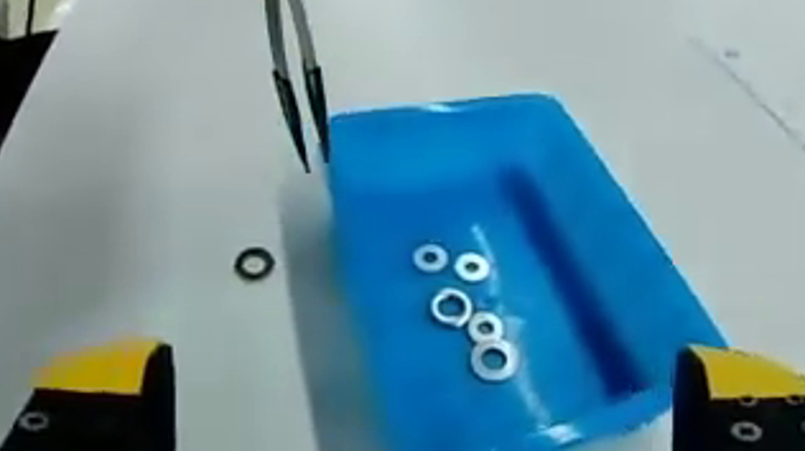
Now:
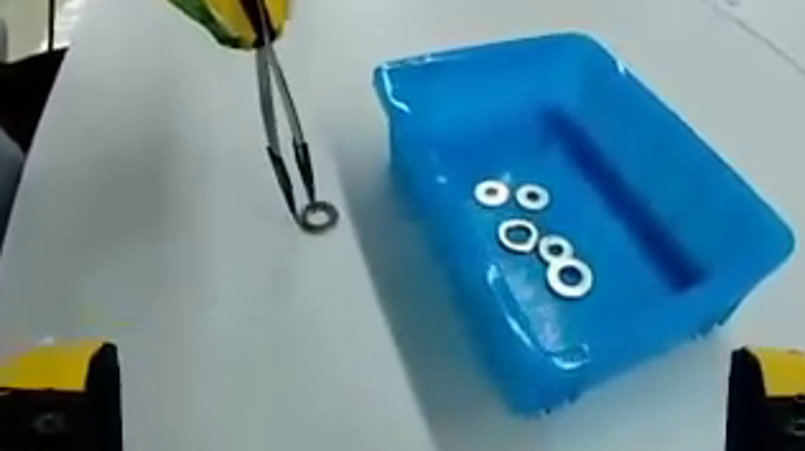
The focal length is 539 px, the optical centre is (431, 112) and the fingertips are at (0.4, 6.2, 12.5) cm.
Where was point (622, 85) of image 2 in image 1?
[582, 157]
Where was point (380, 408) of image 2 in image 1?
out of view
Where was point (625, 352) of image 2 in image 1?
[538, 448]
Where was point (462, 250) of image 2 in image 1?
[389, 320]
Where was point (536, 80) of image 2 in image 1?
[497, 139]
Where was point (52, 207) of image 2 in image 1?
[10, 232]
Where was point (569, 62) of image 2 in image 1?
[533, 124]
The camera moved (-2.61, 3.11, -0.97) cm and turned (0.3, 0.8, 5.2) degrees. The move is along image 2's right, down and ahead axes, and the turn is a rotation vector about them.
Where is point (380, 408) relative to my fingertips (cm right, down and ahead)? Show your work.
Match in image 1: out of view, so can't triangulate
Estimated depth ≈ 17.2 cm
Right of the camera ≈ -1.8 cm
Down from the camera ≈ 10.7 cm
Offset = (right, down, depth) − fingertips = (-1.8, 10.7, 17.2) − (0.4, 6.2, 12.5) = (-2.2, 4.5, 4.7) cm
Between the fingers? no
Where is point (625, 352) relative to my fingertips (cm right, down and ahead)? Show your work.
Match in image 1: (538, 448)
Lens distortion: too large to triangulate
Estimated depth ≈ 14.0 cm
Right of the camera ≈ 5.7 cm
Down from the camera ≈ 7.1 cm
Offset = (right, down, depth) − fingertips = (5.7, 7.1, 14.0) − (0.4, 6.2, 12.5) = (5.3, 0.9, 1.5) cm
Between the fingers? no
